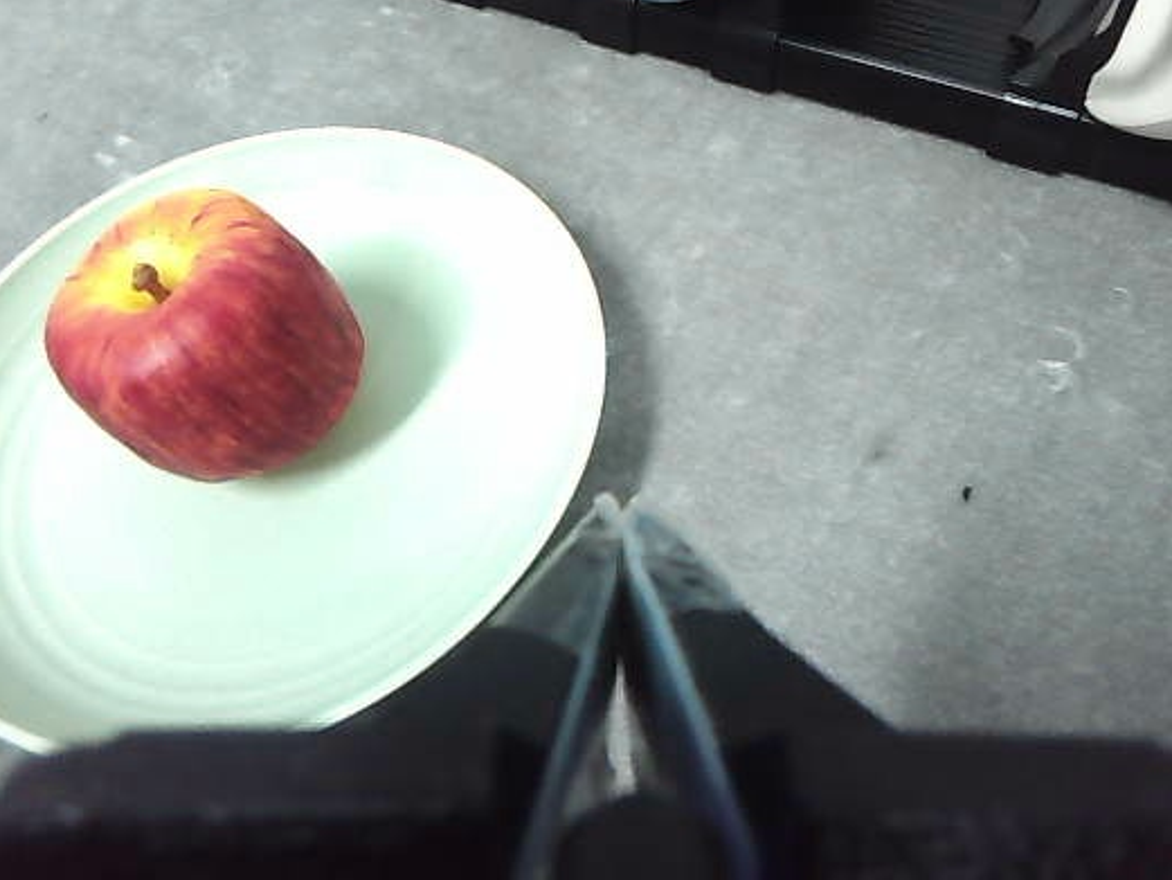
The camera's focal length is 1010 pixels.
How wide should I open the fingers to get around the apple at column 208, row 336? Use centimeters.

7 cm.

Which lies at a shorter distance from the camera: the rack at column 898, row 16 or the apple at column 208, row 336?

The apple.

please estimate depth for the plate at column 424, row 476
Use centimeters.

28 cm.

